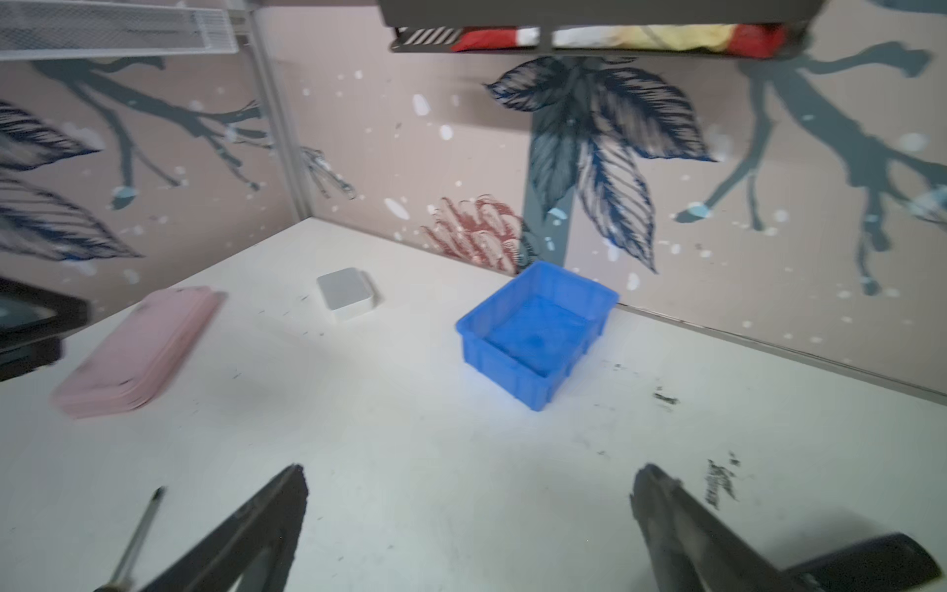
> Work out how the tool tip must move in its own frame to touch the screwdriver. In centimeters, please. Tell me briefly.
Head 28.7cm left, 21.9cm down and 9.6cm forward.
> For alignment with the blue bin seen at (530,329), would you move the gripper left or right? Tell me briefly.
Should be right.
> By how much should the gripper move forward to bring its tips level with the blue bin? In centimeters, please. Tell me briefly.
Approximately 34.7cm.
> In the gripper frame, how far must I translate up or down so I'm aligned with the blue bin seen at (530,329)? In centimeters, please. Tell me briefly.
It's 17.1cm down in the gripper's frame.
